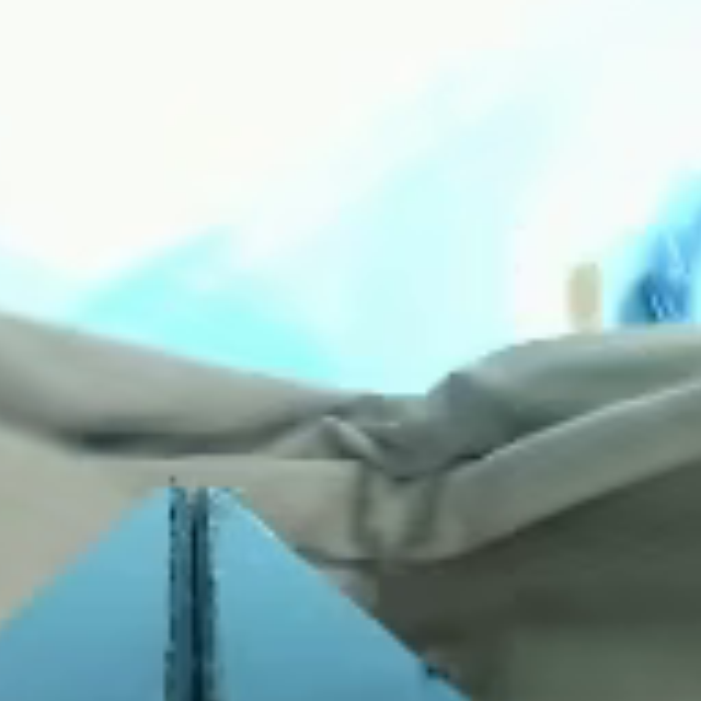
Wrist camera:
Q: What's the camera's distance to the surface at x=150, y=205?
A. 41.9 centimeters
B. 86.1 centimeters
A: A. 41.9 centimeters
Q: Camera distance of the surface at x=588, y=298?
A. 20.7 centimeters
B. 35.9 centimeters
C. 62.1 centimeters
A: C. 62.1 centimeters
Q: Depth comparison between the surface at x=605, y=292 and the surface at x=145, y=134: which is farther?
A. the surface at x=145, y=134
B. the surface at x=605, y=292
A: B. the surface at x=605, y=292
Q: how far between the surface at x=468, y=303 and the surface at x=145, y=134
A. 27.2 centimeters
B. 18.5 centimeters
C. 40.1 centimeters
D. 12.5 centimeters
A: B. 18.5 centimeters
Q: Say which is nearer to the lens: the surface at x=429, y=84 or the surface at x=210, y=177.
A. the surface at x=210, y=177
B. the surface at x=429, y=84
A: A. the surface at x=210, y=177
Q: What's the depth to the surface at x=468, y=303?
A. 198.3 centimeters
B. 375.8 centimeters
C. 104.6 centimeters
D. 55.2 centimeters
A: D. 55.2 centimeters
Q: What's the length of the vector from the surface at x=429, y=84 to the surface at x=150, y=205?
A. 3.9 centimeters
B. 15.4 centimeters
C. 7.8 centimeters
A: B. 15.4 centimeters
